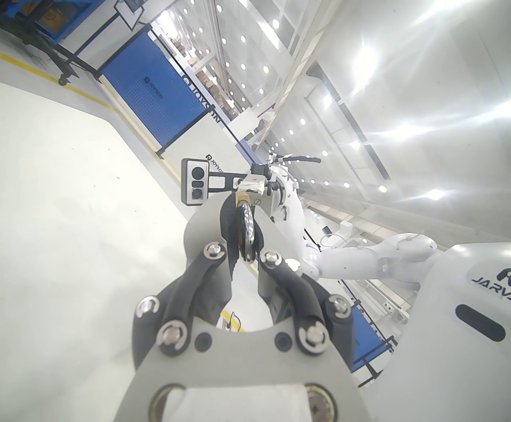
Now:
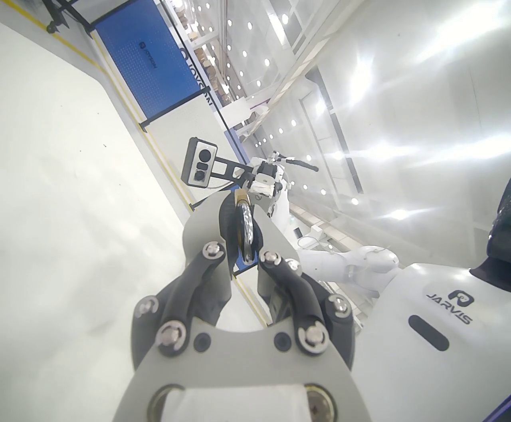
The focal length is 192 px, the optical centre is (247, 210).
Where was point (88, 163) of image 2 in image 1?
[103, 196]
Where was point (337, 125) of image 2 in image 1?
[349, 115]
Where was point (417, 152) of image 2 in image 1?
[441, 125]
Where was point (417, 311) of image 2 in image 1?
[464, 299]
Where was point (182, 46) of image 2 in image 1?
[183, 74]
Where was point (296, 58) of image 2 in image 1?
[294, 58]
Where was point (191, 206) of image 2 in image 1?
hidden
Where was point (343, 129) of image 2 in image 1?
[355, 117]
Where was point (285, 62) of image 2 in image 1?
[283, 65]
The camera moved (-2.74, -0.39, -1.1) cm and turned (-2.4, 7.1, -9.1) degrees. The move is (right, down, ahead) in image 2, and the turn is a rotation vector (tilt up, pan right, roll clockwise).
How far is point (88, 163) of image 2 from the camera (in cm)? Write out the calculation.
Match in image 1: (103, 196)
Lens distortion: too large to triangulate
Estimated depth ≈ 36.0 cm
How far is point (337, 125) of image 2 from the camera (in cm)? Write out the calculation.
Match in image 1: (349, 115)
Lens distortion: small
With the camera's turn undone = (349, 115) rotated by (2.4, -7.1, 9.1) degrees = (335, 126)
Parallax in x = 335 - 337 = -2 px, too small to triangulate
Estimated depth ≈ 511.3 cm
